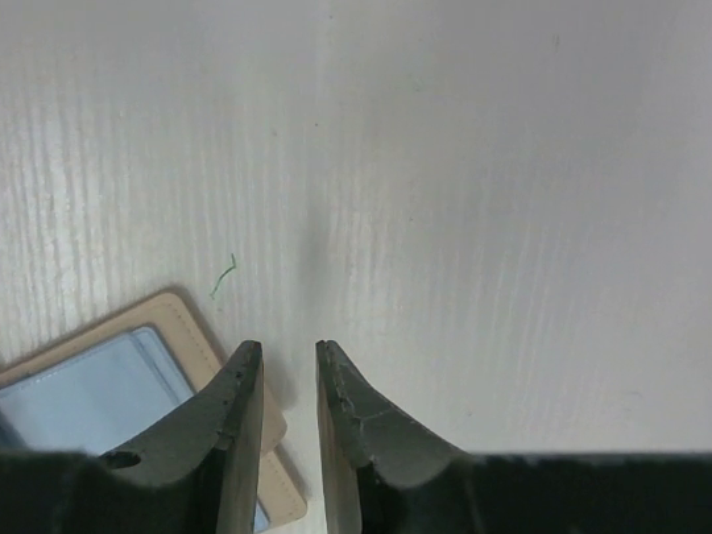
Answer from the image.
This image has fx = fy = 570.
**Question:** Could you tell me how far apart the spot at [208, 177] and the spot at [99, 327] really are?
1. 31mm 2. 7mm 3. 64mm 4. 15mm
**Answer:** 3.

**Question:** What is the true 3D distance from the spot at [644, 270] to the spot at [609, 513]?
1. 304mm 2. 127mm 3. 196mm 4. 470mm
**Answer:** 3.

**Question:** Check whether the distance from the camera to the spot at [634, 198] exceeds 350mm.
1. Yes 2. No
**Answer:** 2.

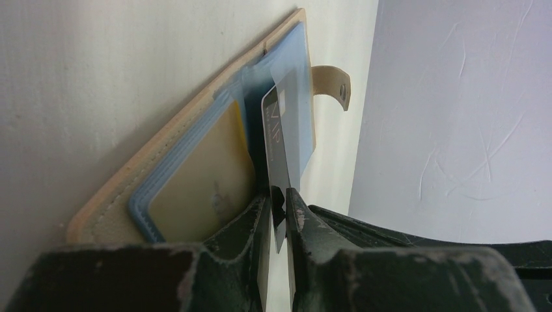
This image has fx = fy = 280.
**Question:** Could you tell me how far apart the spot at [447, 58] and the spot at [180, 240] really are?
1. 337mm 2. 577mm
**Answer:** 2.

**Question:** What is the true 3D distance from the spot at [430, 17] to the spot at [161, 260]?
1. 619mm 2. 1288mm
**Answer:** 1.

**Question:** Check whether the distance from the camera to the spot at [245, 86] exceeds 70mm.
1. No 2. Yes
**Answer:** 2.

